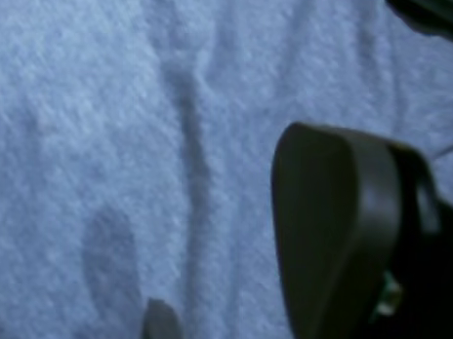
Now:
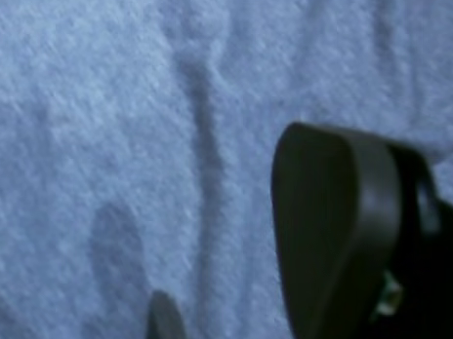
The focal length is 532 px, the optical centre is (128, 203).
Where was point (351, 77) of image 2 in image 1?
[336, 86]
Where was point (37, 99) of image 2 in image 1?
[26, 109]
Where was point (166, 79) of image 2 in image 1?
[153, 89]
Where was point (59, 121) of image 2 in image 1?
[47, 131]
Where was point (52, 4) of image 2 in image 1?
[40, 15]
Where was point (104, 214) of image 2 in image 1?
[93, 223]
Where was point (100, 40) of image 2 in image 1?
[88, 51]
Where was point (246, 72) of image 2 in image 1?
[232, 82]
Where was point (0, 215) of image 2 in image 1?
out of view
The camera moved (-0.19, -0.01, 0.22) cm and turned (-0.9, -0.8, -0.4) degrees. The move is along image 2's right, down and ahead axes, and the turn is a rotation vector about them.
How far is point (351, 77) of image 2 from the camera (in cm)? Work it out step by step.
Match in image 1: (336, 86)
Lens distortion: small
With the camera's turn undone = (336, 86) rotated by (0.9, 0.8, 0.4) degrees = (346, 78)
Parallax in x = 346 − 351 = -5 px, too small to triangulate
Estimated depth ≈ 27.2 cm
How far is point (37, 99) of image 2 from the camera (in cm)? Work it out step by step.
Match in image 1: (26, 109)
Lens distortion: small
With the camera's turn undone = (26, 109) rotated by (0.9, 0.8, 0.4) degrees = (34, 100)
Parallax in x = 34 − 37 = -3 px, too small to triangulate
Estimated depth ≈ 23.5 cm
